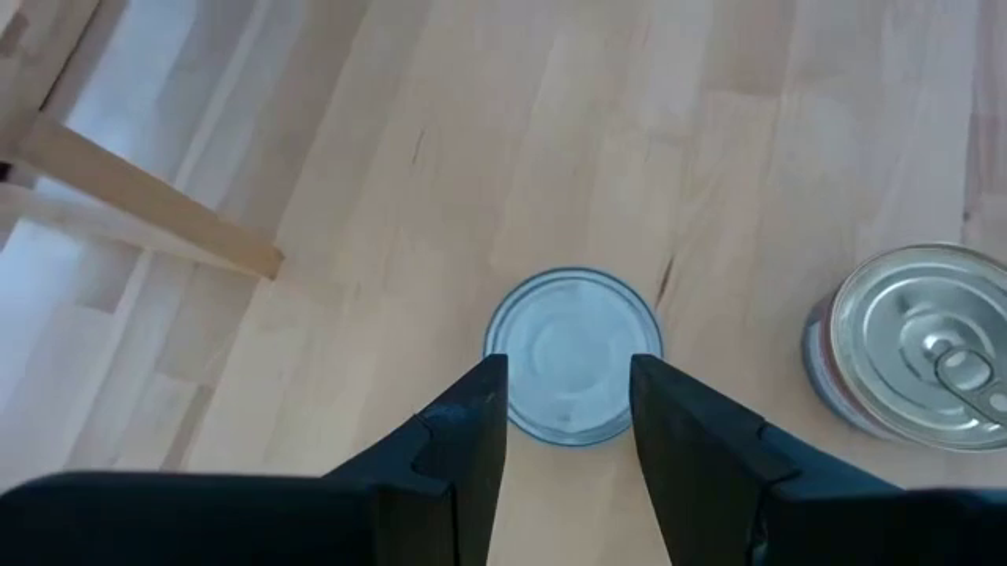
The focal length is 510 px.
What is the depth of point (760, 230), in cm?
27.1
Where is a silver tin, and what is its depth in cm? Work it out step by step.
Pixel: (907, 329)
Edges: (904, 249), (904, 439)
Size in the image = 439 − 249 = 190 px
True size ≈ 7.9 cm
Distance = focal length × true size / size in the image = 510 × 7.9 / 190 = 21.2 cm
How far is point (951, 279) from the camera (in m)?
0.21
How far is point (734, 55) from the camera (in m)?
0.30
